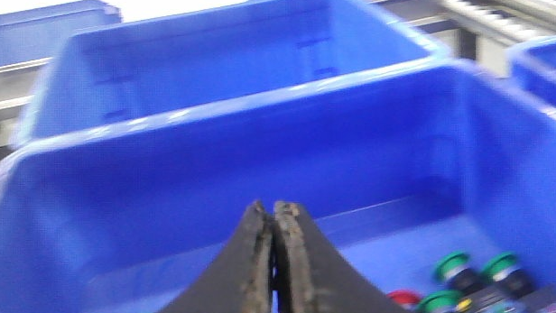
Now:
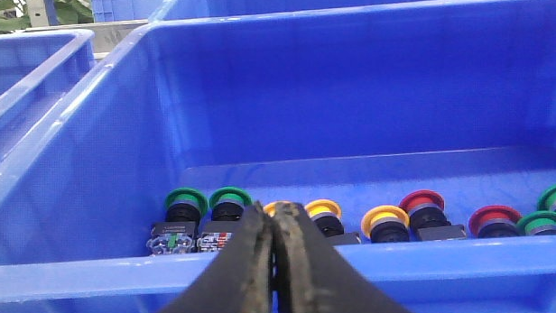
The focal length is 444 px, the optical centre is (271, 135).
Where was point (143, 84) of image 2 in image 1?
[19, 231]
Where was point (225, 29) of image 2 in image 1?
[105, 146]
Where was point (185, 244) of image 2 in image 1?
out of view
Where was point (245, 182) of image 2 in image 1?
[157, 287]
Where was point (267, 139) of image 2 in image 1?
[173, 234]
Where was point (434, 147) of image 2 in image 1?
[337, 209]
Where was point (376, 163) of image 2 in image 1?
hidden
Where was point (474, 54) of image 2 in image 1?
[360, 128]
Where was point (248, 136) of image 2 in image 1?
[152, 236]
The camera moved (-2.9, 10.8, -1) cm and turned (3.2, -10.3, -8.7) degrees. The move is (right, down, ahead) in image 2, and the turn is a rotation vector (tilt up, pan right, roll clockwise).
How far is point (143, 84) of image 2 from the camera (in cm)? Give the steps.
Same point in image 1: (19, 231)
Lens distortion: small
Without the rotation = (19, 231) rotated by (-3.2, 10.3, 8.7) degrees = (101, 217)
Shift in y = 217 - 84 = 133 px
Pixels from centre = 217 - 135 = 82 px
Depth = (focal length * move down - pixels from centre * move ahead) / shift = (444 * 10.8 - 82 * (-1)) / 133 = (4795.2 - (-82)) / 133 = 4877.2 / 133 = 36.7 cm
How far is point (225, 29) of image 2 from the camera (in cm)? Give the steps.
Same point in image 1: (105, 146)
Lens distortion: small
Without the rotation = (105, 146) rotated by (-3.2, 10.3, 8.7) degrees = (189, 151)
Shift in y = 151 - 29 = 122 px
Pixels from centre = 151 - 135 = 16 px
Depth = (focal length * move down - pixels from centre * move ahead) / shift = (444 * 10.8 - 16 * (-1)) / 122 = (4795.2 - (-16)) / 122 = 4811.2 / 122 = 39.4 cm
